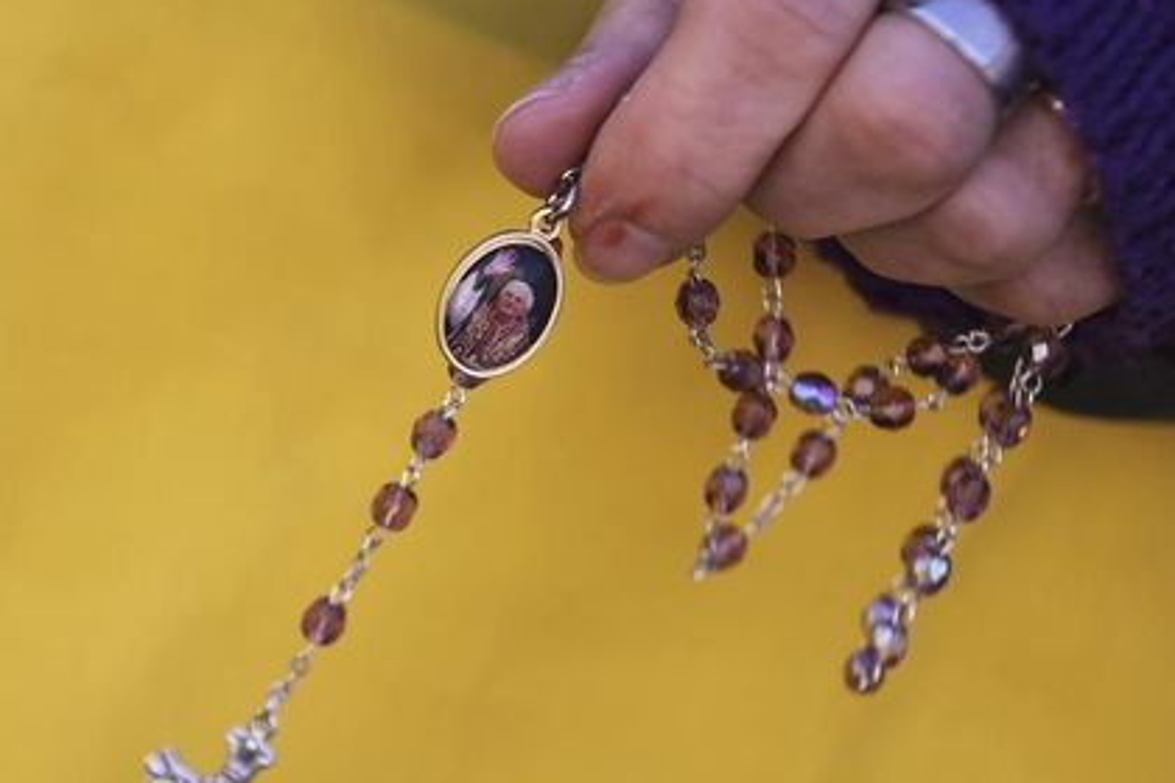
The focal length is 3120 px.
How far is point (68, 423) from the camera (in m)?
0.493
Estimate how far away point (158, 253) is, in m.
0.484
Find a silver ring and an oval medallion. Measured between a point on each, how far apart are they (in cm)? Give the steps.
Silver ring: pixel (963, 26), depth ≈ 40.8 cm
Oval medallion: pixel (499, 303), depth ≈ 43.0 cm
Offset in the image plane ≈ 7.0 cm
Depth offset = 43.0 − 40.8 = 2.2 cm
Straight-line distance = √(offset in the image plane² + depth offset²) = √(7.0² + 2.2²) = 7.3 cm
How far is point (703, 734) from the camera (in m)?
0.516
